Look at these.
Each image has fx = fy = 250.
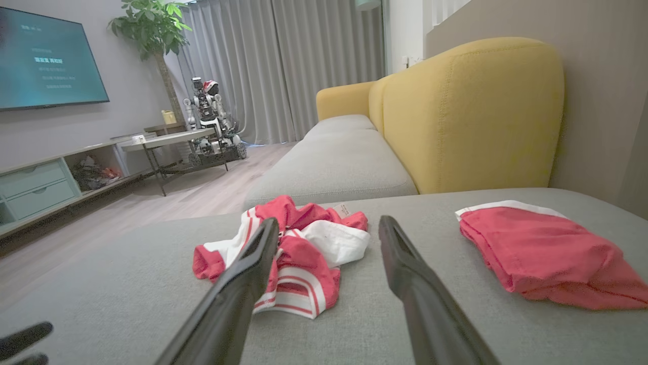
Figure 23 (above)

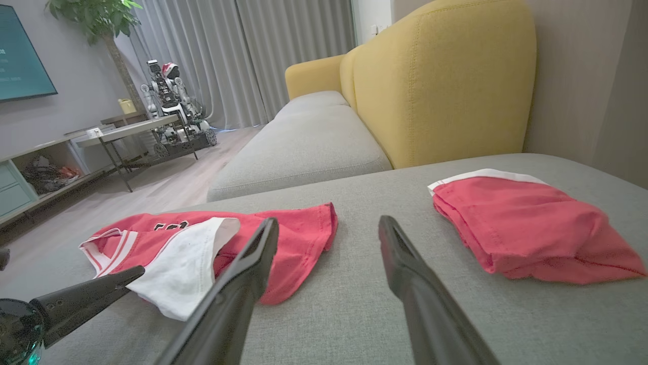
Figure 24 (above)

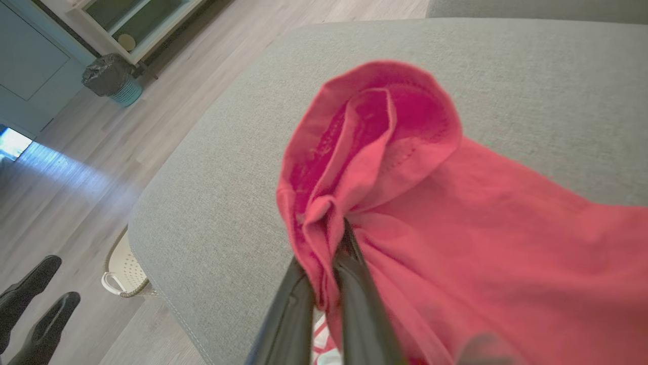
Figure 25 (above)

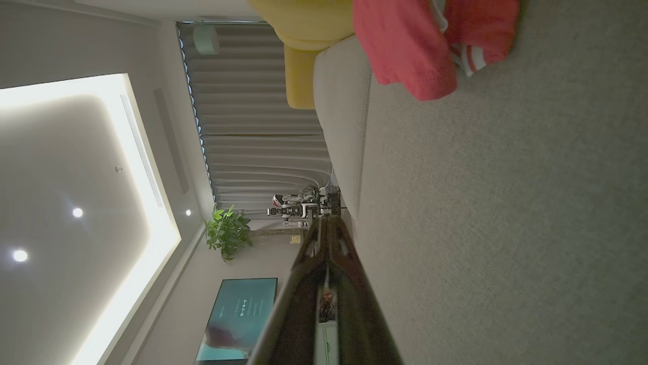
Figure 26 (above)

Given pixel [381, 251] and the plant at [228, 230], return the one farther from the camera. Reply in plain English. Of pixel [381, 251] and the plant at [228, 230], the more distant from the viewpoint is the plant at [228, 230].
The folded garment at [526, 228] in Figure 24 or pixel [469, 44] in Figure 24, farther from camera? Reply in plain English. When the folded garment at [526, 228] in Figure 24 and pixel [469, 44] in Figure 24 are compared by camera distance, the farther is pixel [469, 44] in Figure 24.
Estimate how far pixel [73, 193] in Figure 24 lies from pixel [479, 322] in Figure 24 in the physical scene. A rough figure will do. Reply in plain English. Going straight from pixel [479, 322] in Figure 24 to pixel [73, 193] in Figure 24 covers 10 feet.
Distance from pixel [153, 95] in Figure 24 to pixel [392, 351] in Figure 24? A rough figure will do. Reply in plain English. The distance from pixel [392, 351] in Figure 24 to pixel [153, 95] in Figure 24 is 10 feet.
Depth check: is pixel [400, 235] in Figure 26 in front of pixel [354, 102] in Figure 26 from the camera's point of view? Yes.
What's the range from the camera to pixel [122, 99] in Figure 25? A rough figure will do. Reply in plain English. Pixel [122, 99] in Figure 25 appears at a camera distance of 6 feet.
